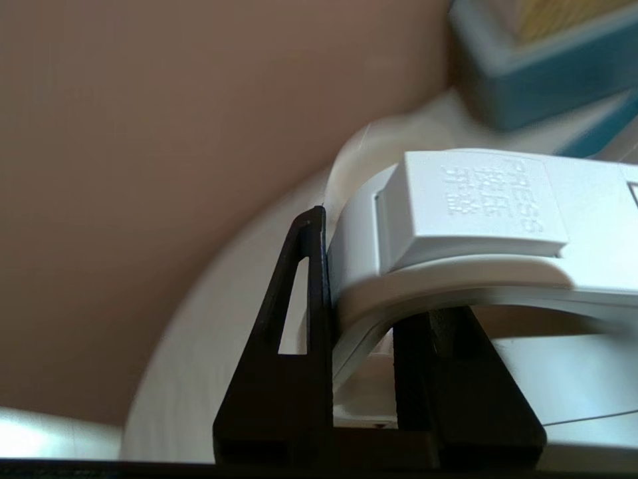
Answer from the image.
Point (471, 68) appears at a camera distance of 43.8 centimeters.
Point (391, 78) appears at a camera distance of 46.6 centimeters.
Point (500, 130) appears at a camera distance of 45.3 centimeters.
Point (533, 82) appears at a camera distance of 40.6 centimeters.
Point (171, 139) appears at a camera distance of 39.3 centimeters.
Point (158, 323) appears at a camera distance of 56.1 centimeters.
